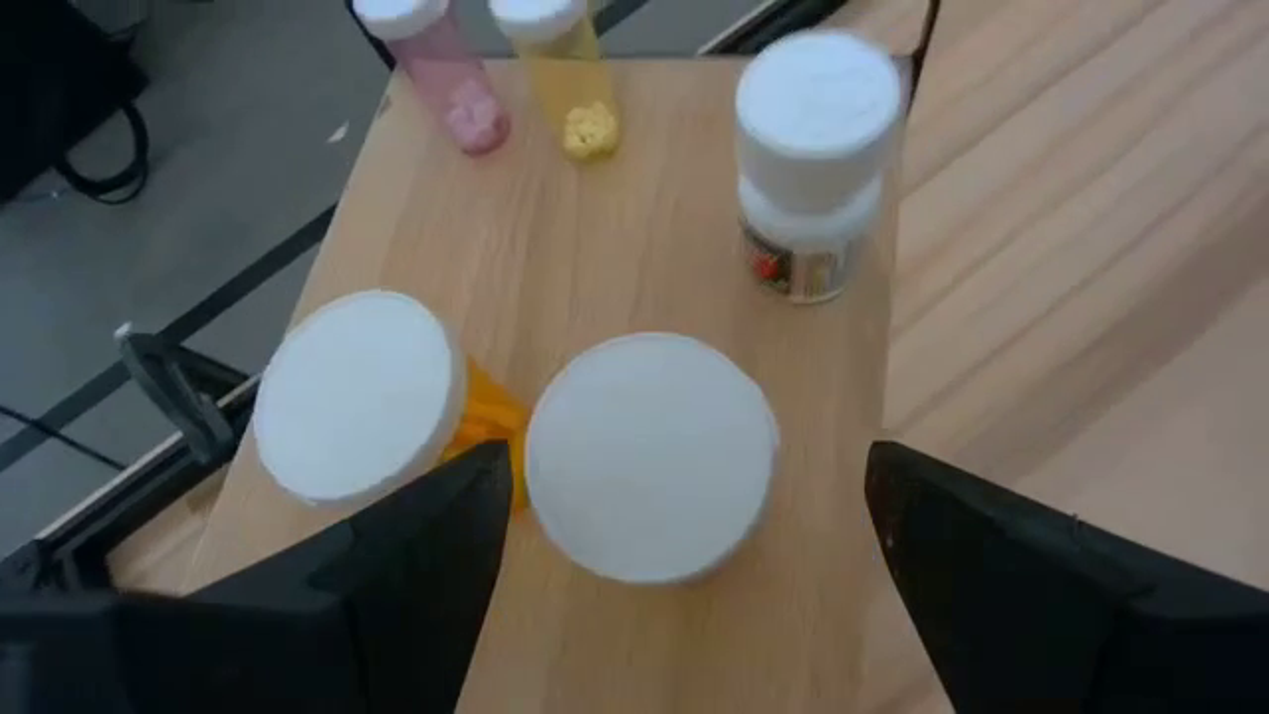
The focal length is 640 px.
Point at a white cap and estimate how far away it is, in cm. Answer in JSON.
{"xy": [655, 435], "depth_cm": 10.9}
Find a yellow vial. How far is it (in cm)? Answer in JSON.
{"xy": [576, 90], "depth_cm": 20.0}
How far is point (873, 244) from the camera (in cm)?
18.7
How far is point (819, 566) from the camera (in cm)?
15.9
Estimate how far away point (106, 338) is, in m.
1.49
